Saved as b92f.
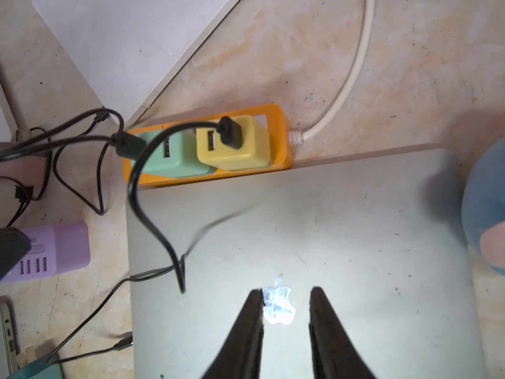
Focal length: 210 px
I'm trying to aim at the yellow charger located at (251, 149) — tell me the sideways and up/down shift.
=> left 2.0 centimetres, then up 4.9 centimetres
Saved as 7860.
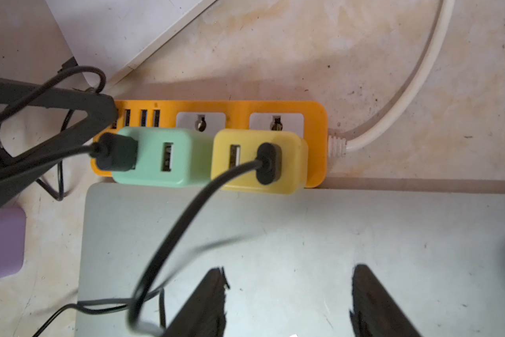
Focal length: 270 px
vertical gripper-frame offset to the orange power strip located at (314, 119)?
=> up 2.5 centimetres
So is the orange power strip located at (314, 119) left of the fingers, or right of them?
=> right
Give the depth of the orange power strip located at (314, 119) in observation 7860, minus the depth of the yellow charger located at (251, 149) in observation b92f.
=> 3.1 centimetres
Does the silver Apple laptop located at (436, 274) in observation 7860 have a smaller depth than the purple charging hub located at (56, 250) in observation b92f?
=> yes
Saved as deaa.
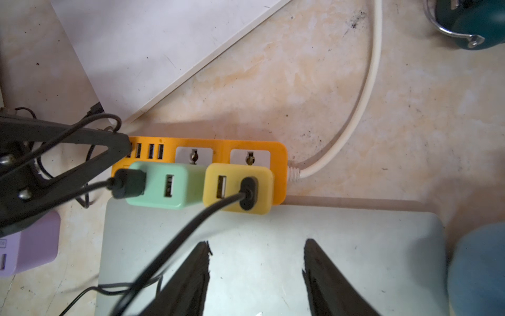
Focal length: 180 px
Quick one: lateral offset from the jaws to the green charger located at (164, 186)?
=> left 5.6 centimetres
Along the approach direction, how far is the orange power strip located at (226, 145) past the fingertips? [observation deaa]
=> 7.9 centimetres
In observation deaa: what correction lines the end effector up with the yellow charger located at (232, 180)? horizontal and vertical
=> left 1.3 centimetres, then up 2.9 centimetres
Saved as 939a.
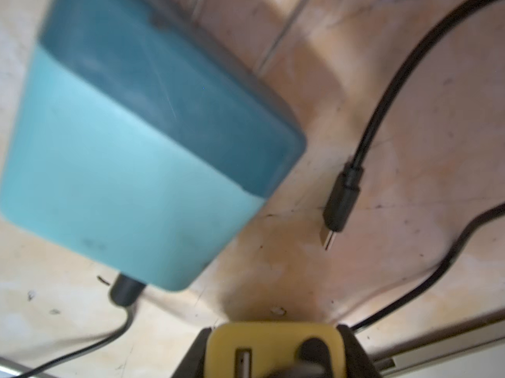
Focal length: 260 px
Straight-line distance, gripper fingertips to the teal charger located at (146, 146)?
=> 8.2 centimetres
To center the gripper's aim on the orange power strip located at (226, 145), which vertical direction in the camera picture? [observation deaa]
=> up
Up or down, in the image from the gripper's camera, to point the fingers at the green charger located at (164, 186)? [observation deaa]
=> up
